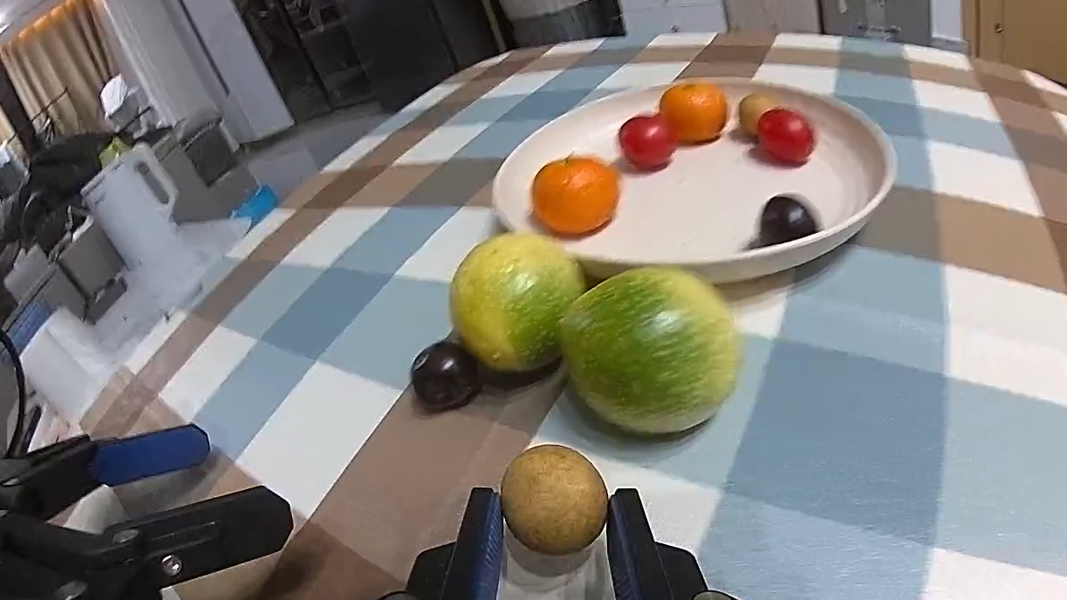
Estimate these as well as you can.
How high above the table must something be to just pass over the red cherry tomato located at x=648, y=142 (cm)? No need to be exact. about 3 cm
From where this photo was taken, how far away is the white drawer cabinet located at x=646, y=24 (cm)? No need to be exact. about 149 cm
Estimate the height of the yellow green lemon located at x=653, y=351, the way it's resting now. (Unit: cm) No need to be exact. about 5 cm
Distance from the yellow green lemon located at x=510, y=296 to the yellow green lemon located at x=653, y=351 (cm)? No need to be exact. about 5 cm
